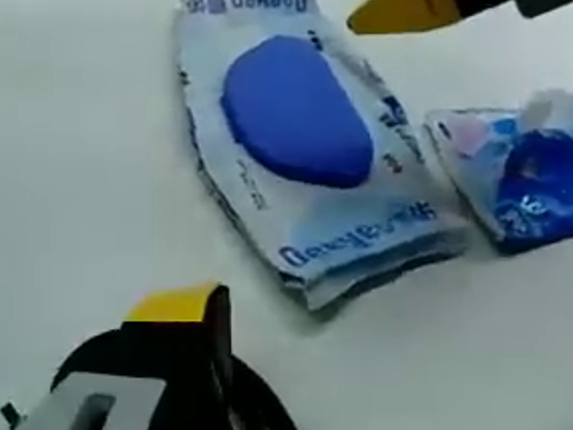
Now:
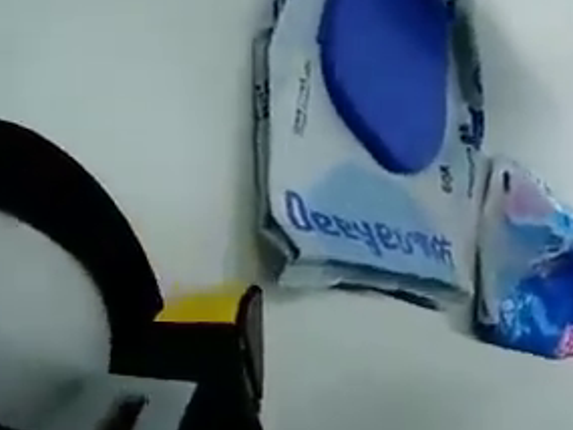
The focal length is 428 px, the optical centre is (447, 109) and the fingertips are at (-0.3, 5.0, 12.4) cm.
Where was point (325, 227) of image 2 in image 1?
[317, 253]
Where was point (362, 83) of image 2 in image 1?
[289, 144]
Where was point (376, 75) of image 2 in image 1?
[295, 131]
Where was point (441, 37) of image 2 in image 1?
[325, 68]
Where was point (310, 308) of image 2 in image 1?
[352, 314]
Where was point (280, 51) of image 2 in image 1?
[215, 168]
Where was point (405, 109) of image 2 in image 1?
[331, 138]
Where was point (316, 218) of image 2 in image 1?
[309, 252]
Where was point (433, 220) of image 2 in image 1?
[401, 197]
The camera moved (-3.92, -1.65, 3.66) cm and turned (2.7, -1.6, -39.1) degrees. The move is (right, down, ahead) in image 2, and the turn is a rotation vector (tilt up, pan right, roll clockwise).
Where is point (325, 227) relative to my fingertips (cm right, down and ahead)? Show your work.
Same point in image 1: (317, 253)
Lens distortion: noticeable, but triangulation still works here
Without the rotation = (317, 253) rotated by (-2.7, 1.6, 39.1) degrees = (260, 161)
Shift in y = 161 - 227 = -66 px
Pixels from centre = 161 - 109 = 52 px
Depth = (focal length · move down - pixels from centre · move ahead) / shift = (428 · (-1.65) - 52 · 3.66) / (-66) = (-706.2 - 190.32) / (-66) = -896.52 / (-66) = 13.6 cm
Right of the camera ≈ -4.1 cm
Down from the camera ≈ 3.9 cm
Offset = (right, down, depth) - fingertips = (-4.1, 3.9, 13.6) - (-0.3, 5.0, 12.4) = (-3.8, -1.1, 1.2) cm
Would closing now pinch that exact spot? maybe
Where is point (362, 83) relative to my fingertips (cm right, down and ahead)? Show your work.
Same point in image 1: (289, 144)
Lens distortion: too large to triangulate
Depth by eye ≈ 17.1 cm
Right of the camera = (x - centre x) · depth / focal length = (362 - 447) · 17.1 / 428 = -3.4 cm
Down from the camera = (y - centre y) · depth / focal length = (83 - 109) · 17.1 / 428 = -1.0 cm
Offset = (right, down, depth) - fingertips = (-3.4, -1.0, 17.1) - (-0.3, 5.0, 12.4) = (-3.1, -6.0, 4.7) cm
Would closing now pinch that exact spot? no
